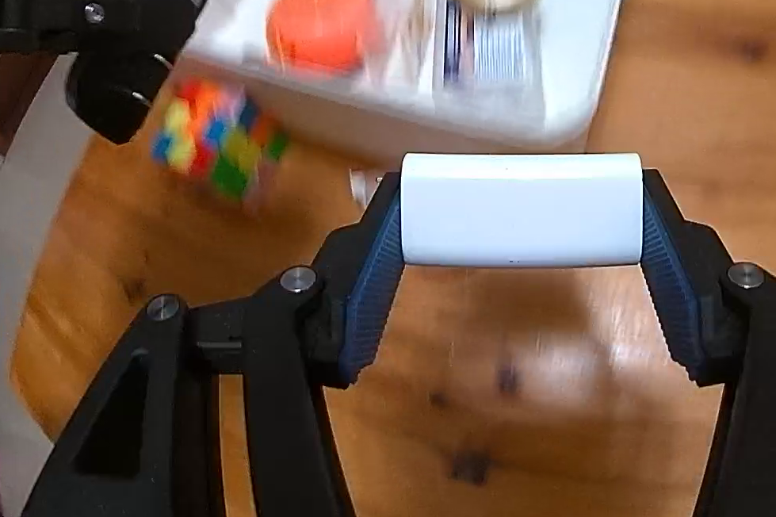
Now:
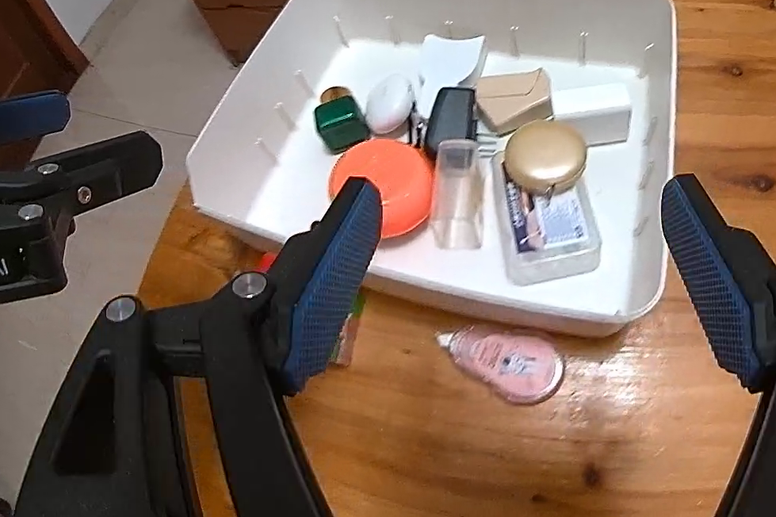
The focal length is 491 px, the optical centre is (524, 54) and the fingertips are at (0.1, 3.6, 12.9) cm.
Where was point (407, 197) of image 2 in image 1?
[342, 25]
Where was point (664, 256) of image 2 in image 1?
[604, 66]
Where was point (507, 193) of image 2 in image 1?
[447, 24]
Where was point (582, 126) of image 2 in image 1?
out of view
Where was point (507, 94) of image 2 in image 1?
out of view
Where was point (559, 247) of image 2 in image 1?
[497, 86]
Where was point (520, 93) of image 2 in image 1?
out of view
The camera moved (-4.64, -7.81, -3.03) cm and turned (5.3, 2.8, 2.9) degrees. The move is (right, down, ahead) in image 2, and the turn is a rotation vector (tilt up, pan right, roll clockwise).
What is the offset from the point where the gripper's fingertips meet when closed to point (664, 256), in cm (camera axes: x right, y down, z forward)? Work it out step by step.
In image 1: (604, 66)
Lens distortion: too large to triangulate
Estimated depth ≈ 21.9 cm
Right of the camera ≈ 6.9 cm
Down from the camera ≈ 9.9 cm
Offset = (right, down, depth) − fingertips = (6.9, 9.9, 21.9) − (0.1, 3.6, 12.9) = (6.8, 6.3, 9.0) cm
Is that point where the fingertips would close? no
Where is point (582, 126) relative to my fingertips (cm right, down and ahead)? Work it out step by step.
In image 1: out of view, so can't triangulate
Estimated depth ≈ 34.0 cm
Right of the camera = (x − centre x) × depth ÷ focal length = (582 − 524) × 34.0 ÷ 491 = 4.0 cm
Down from the camera = (y − centre y) × depth ÷ focal length = (126 − 54) × 34.0 ÷ 491 = 5.0 cm
Offset = (right, down, depth) − fingertips = (4.0, 5.0, 34.0) − (0.1, 3.6, 12.9) = (3.9, 1.4, 21.1) cm
Is that point where the fingertips would close? no
